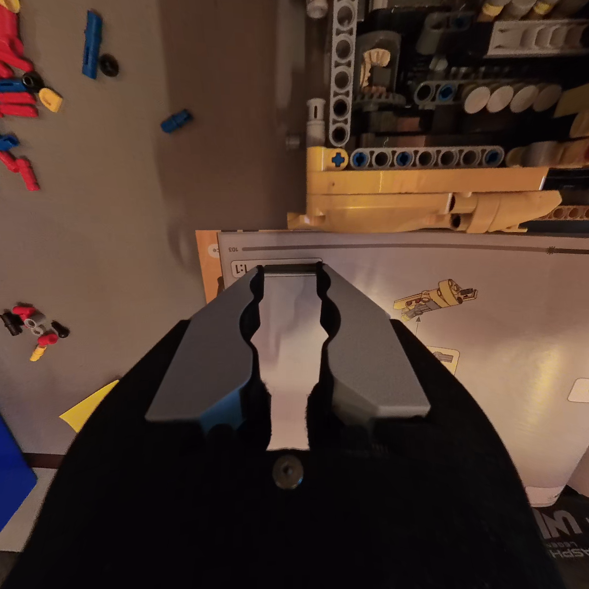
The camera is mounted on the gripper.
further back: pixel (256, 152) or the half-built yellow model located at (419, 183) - Pixel (256, 152).
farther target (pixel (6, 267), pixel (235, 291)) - Pixel (6, 267).
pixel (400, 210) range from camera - 9.9 cm.
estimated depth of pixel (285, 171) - 13.7 cm.
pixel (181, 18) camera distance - 11.3 cm.
